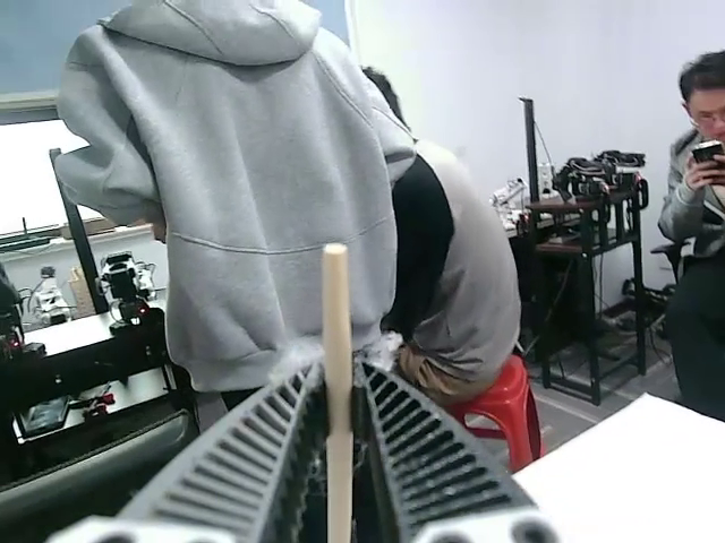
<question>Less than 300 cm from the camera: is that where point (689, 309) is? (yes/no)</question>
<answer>Yes.</answer>
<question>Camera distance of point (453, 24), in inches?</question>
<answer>98.3</answer>
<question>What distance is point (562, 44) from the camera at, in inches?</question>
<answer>96.1</answer>
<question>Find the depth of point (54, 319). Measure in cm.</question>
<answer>126.5</answer>
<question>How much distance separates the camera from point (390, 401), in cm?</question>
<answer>11.2</answer>
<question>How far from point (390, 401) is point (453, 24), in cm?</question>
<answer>271.9</answer>
